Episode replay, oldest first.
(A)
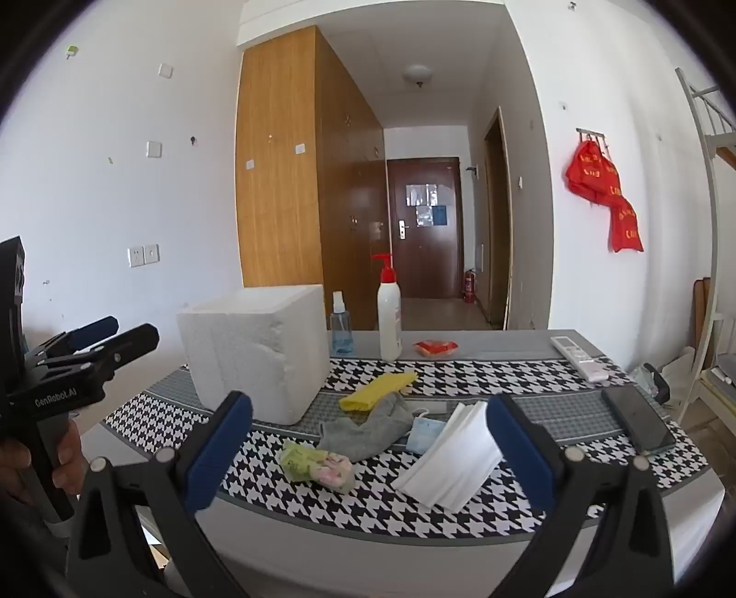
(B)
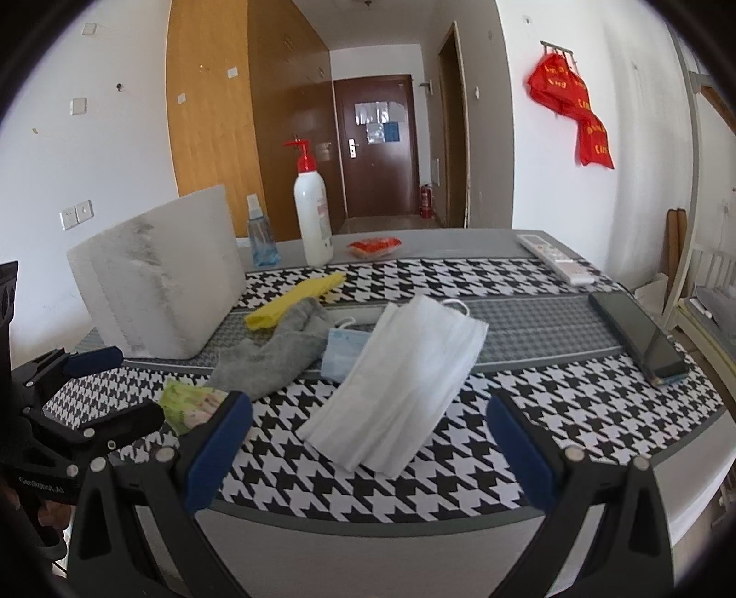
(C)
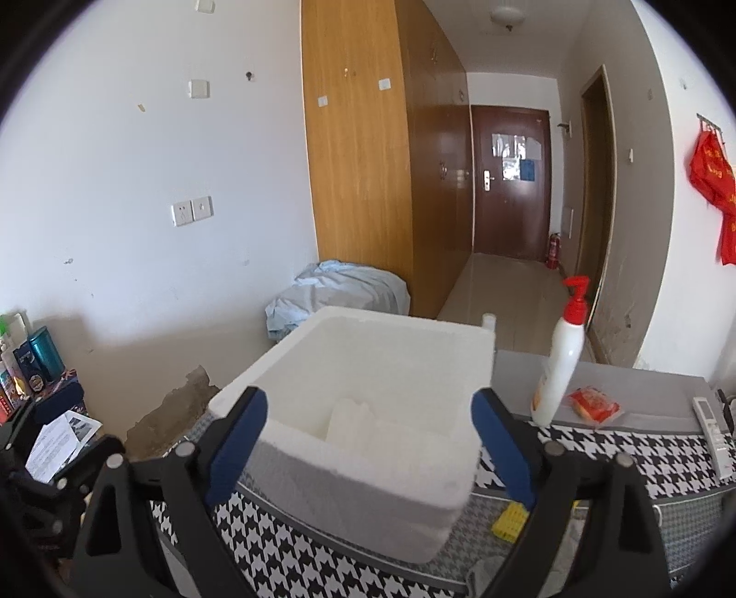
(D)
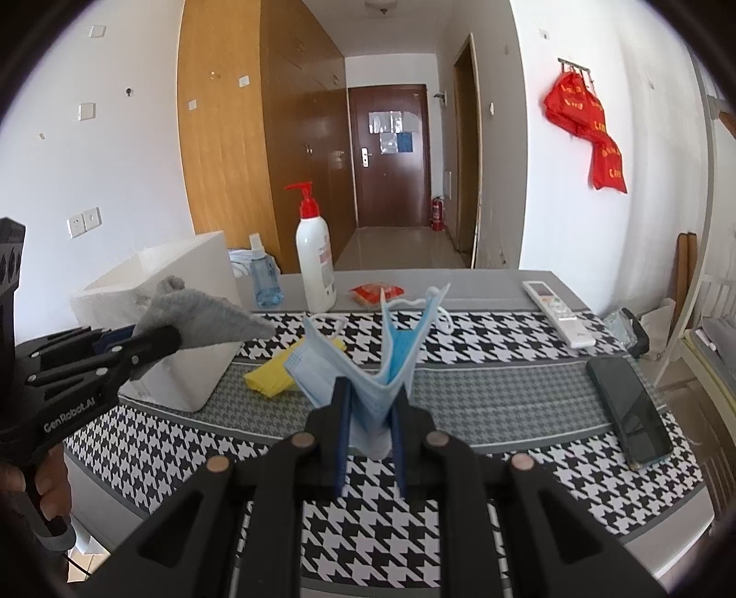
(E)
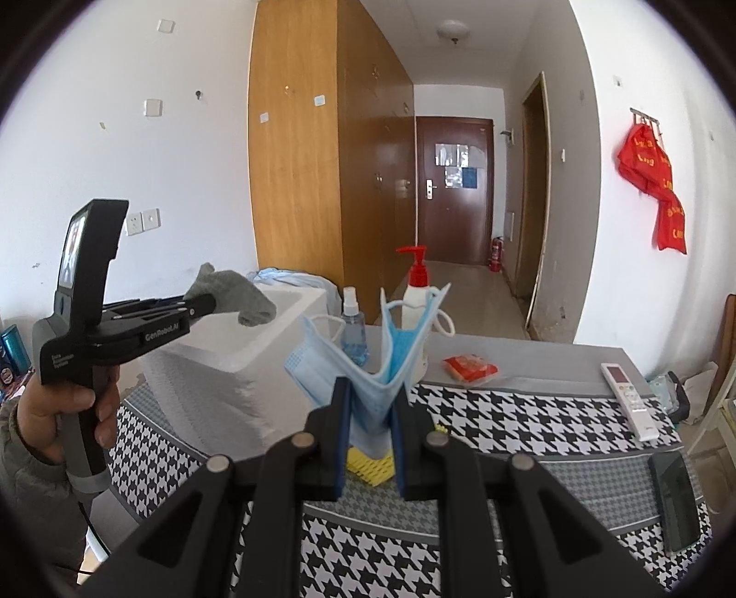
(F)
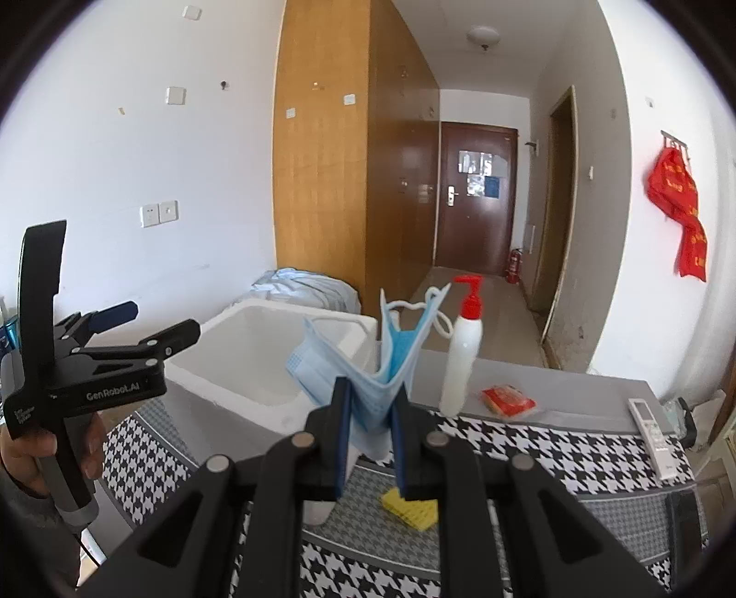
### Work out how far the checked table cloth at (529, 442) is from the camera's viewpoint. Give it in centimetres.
~31.1 centimeters

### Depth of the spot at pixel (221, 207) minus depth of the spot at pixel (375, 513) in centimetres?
~91.1 centimeters

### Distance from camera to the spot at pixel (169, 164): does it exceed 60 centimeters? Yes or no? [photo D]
yes

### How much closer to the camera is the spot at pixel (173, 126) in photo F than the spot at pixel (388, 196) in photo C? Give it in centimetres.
53.5 centimeters

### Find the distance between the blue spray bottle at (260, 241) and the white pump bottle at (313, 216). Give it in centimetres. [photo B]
~11.5 centimeters

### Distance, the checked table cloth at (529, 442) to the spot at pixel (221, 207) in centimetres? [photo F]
~142.2 centimeters

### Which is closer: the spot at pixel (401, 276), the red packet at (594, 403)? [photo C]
the red packet at (594, 403)

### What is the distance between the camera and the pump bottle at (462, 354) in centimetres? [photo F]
~32.8 centimeters

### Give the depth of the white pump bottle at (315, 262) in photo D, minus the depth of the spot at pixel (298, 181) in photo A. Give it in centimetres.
-106.9 centimeters

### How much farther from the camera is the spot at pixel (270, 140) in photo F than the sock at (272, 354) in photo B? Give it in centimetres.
108.4 centimeters

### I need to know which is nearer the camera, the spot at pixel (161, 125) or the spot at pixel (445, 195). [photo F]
the spot at pixel (161, 125)

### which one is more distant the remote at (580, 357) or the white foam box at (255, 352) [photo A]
the remote

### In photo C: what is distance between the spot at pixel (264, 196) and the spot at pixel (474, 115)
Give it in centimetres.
~305.4 centimeters

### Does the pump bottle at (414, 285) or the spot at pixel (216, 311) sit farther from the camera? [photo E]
the pump bottle at (414, 285)

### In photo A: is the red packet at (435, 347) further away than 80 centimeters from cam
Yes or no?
no

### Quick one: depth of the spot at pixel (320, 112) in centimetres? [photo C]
~120.2 centimeters

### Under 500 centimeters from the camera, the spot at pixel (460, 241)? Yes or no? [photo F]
yes

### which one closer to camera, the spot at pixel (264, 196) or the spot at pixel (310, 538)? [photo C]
the spot at pixel (310, 538)

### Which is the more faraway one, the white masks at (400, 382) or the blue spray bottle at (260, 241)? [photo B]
the blue spray bottle

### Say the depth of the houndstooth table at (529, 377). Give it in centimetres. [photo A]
~41.1 centimeters

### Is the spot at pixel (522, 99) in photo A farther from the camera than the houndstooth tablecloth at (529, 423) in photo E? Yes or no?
yes

